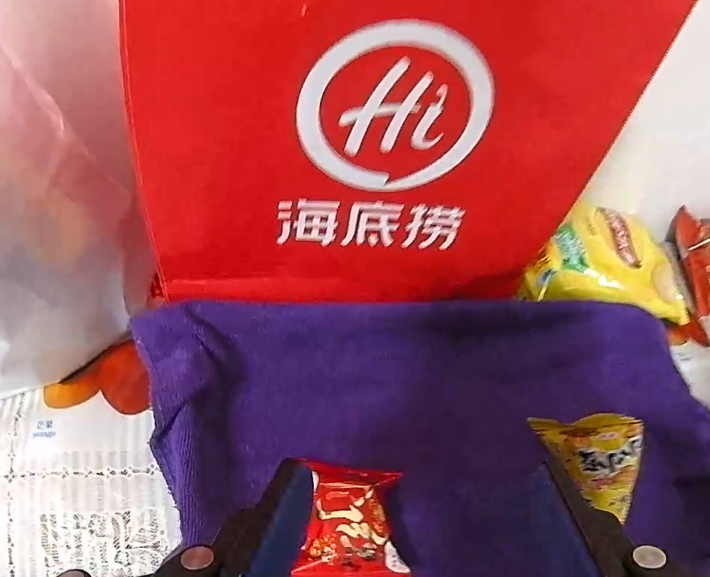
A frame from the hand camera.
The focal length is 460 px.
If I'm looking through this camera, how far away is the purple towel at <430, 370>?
278 mm

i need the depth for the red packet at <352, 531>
191 mm

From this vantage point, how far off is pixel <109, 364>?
256 mm

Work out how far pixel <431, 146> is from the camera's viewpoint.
202 mm

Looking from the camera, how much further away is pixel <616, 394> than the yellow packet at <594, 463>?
74 mm

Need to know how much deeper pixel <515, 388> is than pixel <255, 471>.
55 mm

